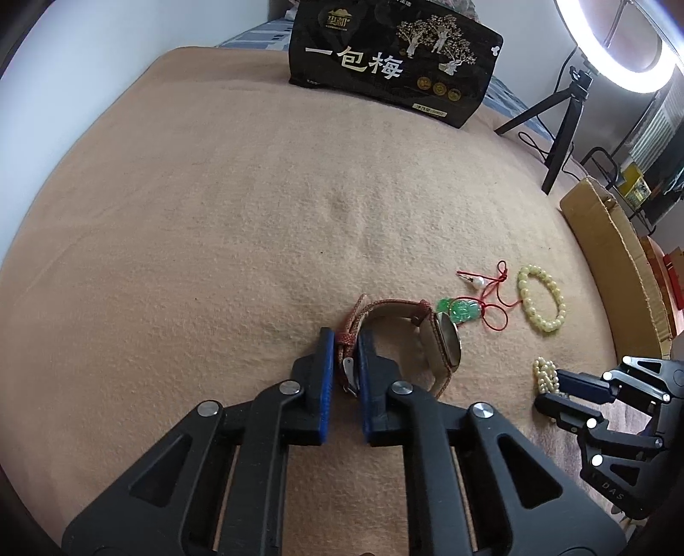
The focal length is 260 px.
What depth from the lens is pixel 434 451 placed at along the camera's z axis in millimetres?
51

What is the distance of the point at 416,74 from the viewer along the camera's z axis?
0.233 meters

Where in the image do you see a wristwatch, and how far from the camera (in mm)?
[445, 342], 116 mm

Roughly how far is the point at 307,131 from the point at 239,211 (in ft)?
0.342

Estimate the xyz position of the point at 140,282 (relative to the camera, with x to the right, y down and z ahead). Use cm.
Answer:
(-10.9, 0.7, 11.1)

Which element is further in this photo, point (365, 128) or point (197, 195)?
point (365, 128)

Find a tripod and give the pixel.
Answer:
[564,128]

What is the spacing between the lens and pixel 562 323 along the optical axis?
159 millimetres

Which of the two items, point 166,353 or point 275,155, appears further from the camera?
point 275,155

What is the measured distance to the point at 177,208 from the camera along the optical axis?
13.7 cm

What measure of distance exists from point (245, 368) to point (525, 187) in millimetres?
339

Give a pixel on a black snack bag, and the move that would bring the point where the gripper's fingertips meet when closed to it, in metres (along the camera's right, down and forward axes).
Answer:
[389,60], offset (0.052, -0.270, 0.093)

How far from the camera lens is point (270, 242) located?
14.1 cm

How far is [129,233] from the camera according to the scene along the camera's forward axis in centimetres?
12.1

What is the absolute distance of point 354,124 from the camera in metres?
0.222

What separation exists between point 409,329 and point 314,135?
0.169 meters

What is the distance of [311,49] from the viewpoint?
21.2 cm

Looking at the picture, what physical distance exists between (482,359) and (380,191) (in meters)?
0.131

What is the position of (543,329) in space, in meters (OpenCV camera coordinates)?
(0.149, 0.044, 0.151)

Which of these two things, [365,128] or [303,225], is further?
[365,128]
